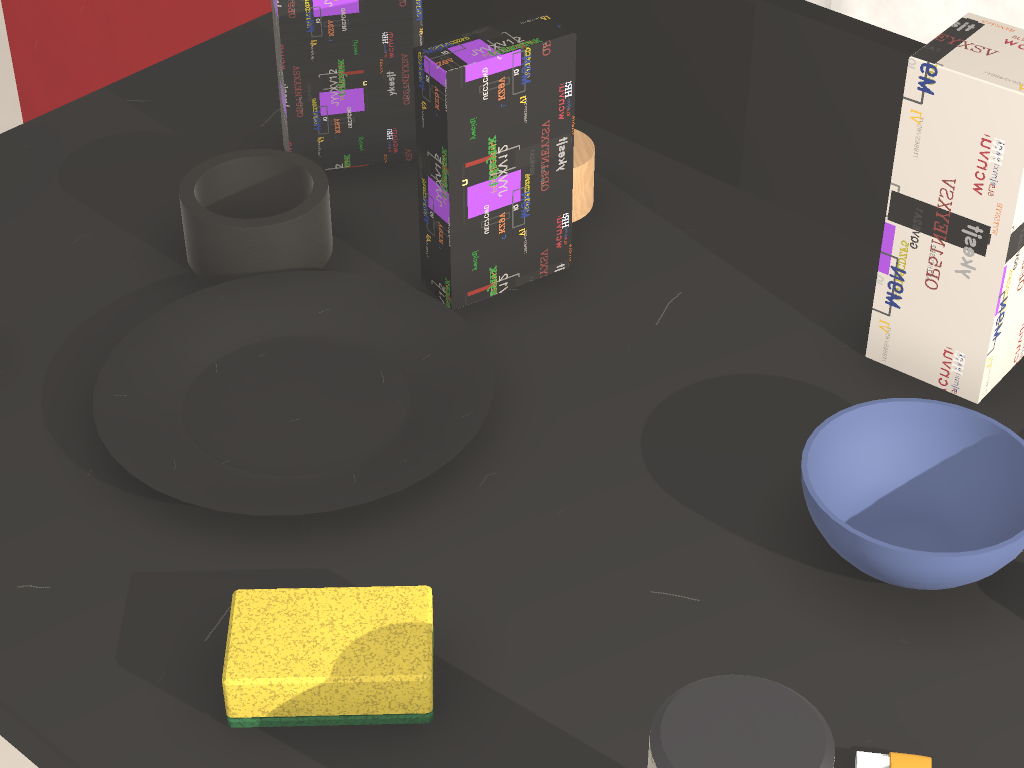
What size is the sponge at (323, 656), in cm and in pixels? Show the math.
Actual size ≈ 9.9 cm
Edge pixels: (225, 658), (433, 654)
Size in the image = sqrt((433 - 225)^2 + (658 - 654)^2) = 208 px
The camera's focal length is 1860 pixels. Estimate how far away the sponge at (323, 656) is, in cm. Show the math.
Distance from the camera = focal length * actual size / size in the image = 1860 * 9.9 / 208 = 88.5 cm
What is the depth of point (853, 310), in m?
1.165
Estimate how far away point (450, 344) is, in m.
1.113
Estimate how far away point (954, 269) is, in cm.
105.2
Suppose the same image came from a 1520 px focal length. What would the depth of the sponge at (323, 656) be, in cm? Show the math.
Distance from the camera = focal length * actual size / size in the image = 1520 * 9.9 / 208 = 72.3 cm
